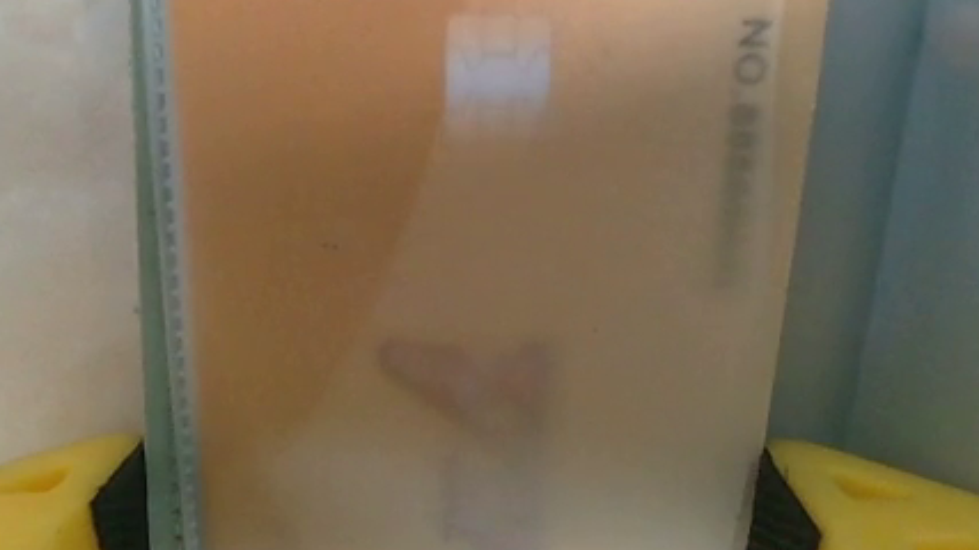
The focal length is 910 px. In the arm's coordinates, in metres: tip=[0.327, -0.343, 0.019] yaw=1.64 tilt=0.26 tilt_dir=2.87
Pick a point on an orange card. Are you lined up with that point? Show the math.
Orange card: pixel (459, 287)
Spot straight below the gripper: (451, 485)
Offset right in the picture ~ 0.000 m
Offset up in the picture ~ 0.024 m
Picture right, in the arm's axes = (cos(yaw), sin(yaw)) = (cos(1.64), sin(1.64)) = (-0.069, 0.998)
Picture up, in the arm's axes = (-sin(yaw), cos(yaw)) = (-0.998, -0.069)
Move = offset right * picture right + offset up * picture up = 0.000 * (-0.069, 0.998) + 0.024 * (-0.998, -0.069) = (-0.024, -0.002) m
Target = tip + move = (0.327, -0.343) + (-0.024, -0.002) = (0.303, -0.345) m
Length of the move = sqrt((-0.024)**2 + (-0.002)**2) = 0.024 m
Lined up (within 0.02 m)? 0.024 >= 0.02, so no
